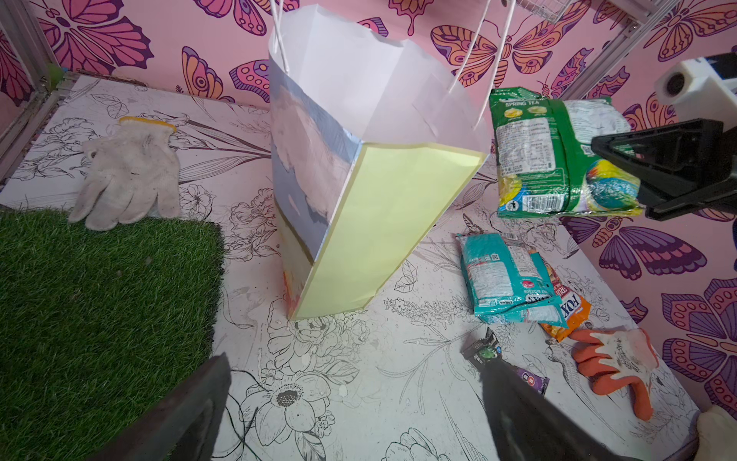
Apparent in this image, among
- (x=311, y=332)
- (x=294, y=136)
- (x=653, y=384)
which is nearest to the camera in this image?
(x=294, y=136)

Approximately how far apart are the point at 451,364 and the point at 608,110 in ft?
1.147

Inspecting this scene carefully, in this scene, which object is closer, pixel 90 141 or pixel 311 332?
pixel 311 332

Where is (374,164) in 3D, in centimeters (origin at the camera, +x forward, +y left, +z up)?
(18.1, -1.4, 4.0)

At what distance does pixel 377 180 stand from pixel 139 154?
0.401 metres

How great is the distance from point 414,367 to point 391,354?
0.120 feet

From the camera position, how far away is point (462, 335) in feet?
1.365

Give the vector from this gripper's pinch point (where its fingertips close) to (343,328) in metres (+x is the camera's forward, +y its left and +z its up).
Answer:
(0.265, 0.013, -0.083)

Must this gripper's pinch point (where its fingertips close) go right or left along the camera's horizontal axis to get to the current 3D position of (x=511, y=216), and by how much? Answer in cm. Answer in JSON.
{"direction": "right", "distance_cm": 16.9}

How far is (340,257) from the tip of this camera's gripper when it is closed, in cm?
15.5

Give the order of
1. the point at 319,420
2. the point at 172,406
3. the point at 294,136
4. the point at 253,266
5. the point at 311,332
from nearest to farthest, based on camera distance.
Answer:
the point at 172,406 < the point at 294,136 < the point at 319,420 < the point at 311,332 < the point at 253,266

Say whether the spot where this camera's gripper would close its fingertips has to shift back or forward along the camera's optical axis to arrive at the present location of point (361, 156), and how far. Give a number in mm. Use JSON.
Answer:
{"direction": "forward", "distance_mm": 77}

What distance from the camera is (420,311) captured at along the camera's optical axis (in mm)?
415

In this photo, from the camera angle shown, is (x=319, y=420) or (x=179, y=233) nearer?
(x=319, y=420)

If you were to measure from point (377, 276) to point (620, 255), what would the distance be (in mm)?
753

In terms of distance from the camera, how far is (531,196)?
259 millimetres

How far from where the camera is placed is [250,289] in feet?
1.137

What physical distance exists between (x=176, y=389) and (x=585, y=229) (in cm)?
96.9

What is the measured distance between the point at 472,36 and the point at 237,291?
68.9 cm

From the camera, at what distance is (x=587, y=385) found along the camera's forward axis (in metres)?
0.445

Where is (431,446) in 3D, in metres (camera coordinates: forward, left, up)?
(0.314, -0.095, -0.252)

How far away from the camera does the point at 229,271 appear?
35.0 centimetres

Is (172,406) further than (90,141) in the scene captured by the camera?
No

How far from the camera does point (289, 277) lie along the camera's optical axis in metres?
0.309

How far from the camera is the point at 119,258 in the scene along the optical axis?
0.996 ft

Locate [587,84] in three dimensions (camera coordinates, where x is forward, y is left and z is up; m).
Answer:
(0.723, -0.659, 0.368)

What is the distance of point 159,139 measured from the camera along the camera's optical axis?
0.421 meters
